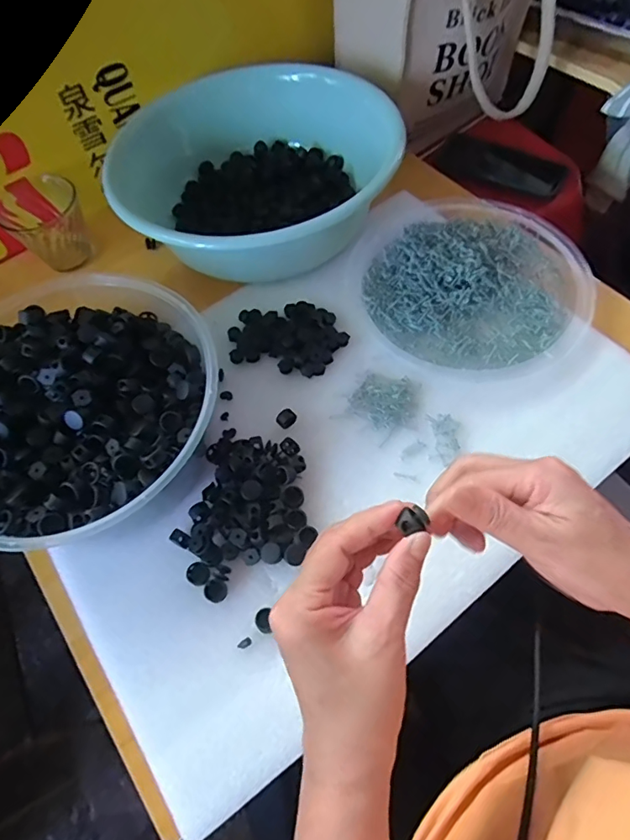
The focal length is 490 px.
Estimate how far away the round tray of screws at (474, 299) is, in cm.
52.3
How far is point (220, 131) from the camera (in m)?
0.513
